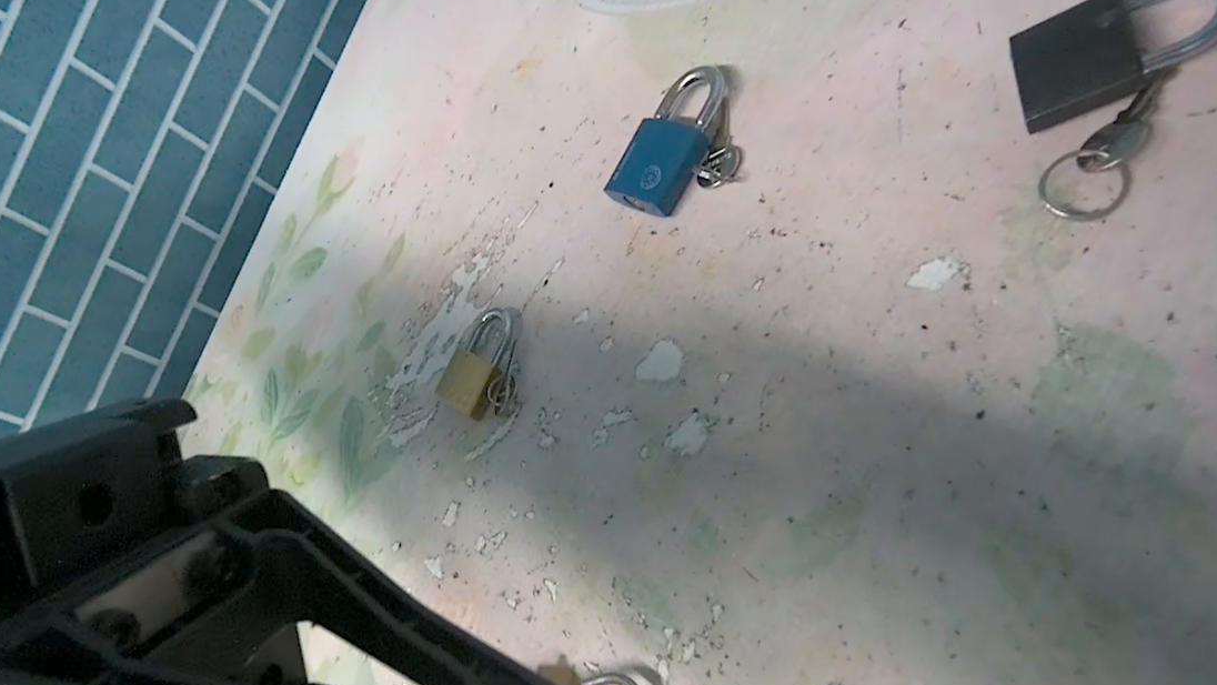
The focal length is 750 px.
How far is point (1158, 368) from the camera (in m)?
0.193
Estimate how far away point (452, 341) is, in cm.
41.1
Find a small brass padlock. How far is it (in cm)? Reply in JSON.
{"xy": [480, 373], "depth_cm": 37.0}
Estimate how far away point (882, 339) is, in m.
0.245
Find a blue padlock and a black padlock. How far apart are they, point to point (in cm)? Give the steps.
Blue padlock: pixel (672, 155), depth ≈ 31.7 cm
Black padlock: pixel (1079, 59), depth ≈ 21.8 cm
Offset across the image ≈ 9.7 cm
Depth offset = 31.7 − 21.8 = 9.9 cm
Distance = √(offset across the image² + depth offset²) = √(9.7² + 9.9²) = 13.9 cm
